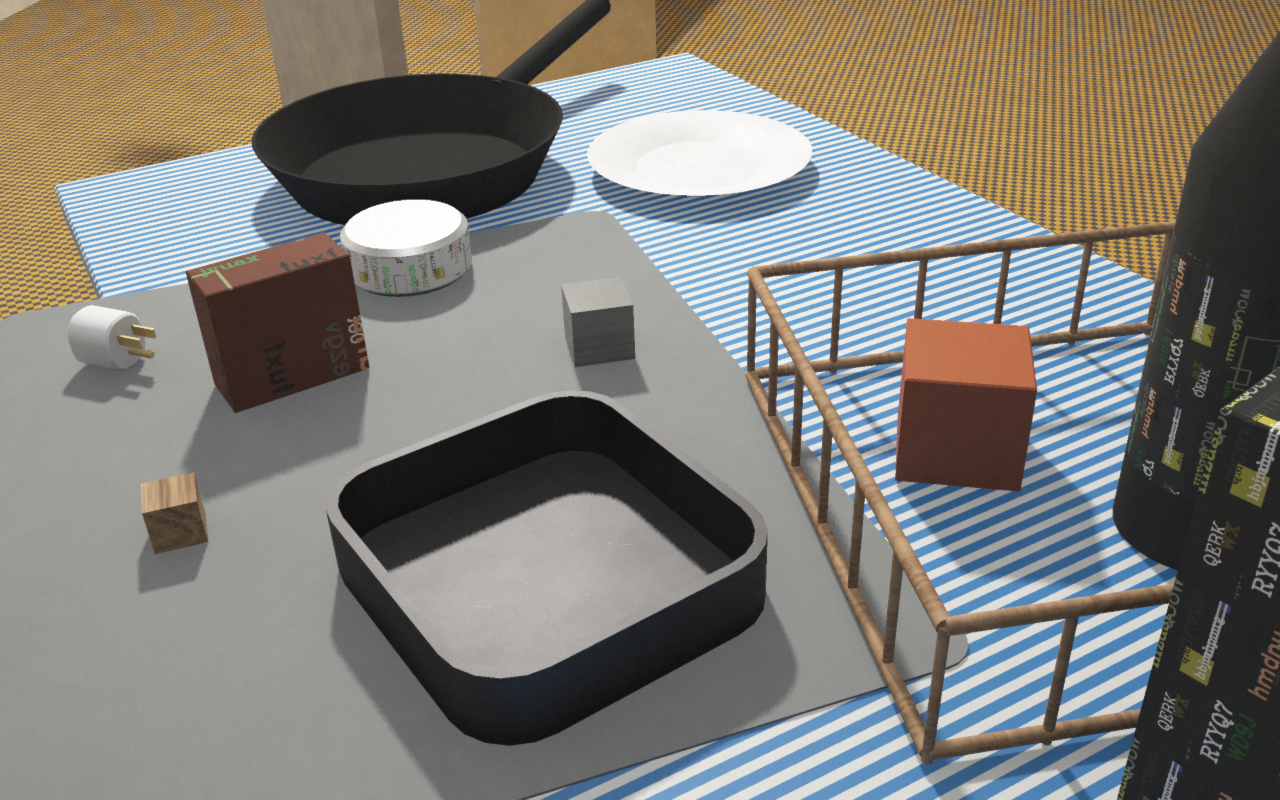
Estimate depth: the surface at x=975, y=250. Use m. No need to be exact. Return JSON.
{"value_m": 0.69}
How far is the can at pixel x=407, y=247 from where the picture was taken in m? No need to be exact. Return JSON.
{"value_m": 0.80}
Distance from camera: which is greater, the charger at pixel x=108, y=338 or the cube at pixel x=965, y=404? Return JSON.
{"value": "charger"}
